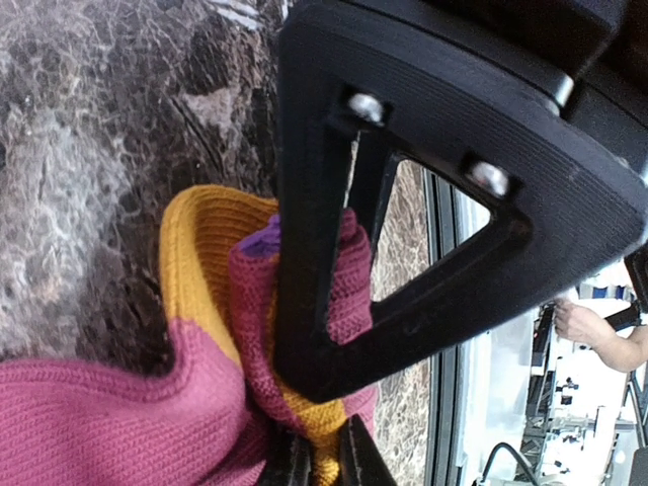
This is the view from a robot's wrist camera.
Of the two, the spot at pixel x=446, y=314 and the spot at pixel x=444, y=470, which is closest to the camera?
spot at pixel x=446, y=314
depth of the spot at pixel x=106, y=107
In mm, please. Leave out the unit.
62
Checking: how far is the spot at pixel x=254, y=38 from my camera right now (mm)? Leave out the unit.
93
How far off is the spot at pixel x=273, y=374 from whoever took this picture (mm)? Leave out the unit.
79
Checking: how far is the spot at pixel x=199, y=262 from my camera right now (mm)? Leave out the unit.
76
